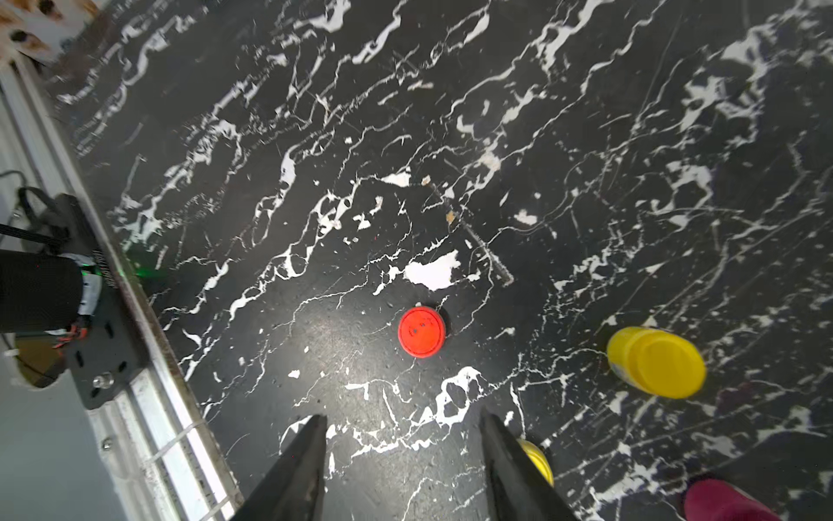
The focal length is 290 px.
Q: Tell me the distance from the viewpoint to the yellow pot at (653, 361).
A: Roughly 15.4 centimetres.
Q: Looking at this photo, what's the depth of the red lid at (421, 332)?
A: It's 20.3 centimetres away.
Q: How do I get my jaws over to the magenta pot at (721, 500)? Need all three directions.
A: 16.8 centimetres right, 8.6 centimetres down and 2.5 centimetres forward to get there.
Q: How should I move, left or right, to get my gripper in line with the yellow pot at (653, 361)?
A: It's right for the yellow pot at (653, 361).
Q: Would you say the red lid at (421, 332) is left or right of the gripper?
A: That's right.
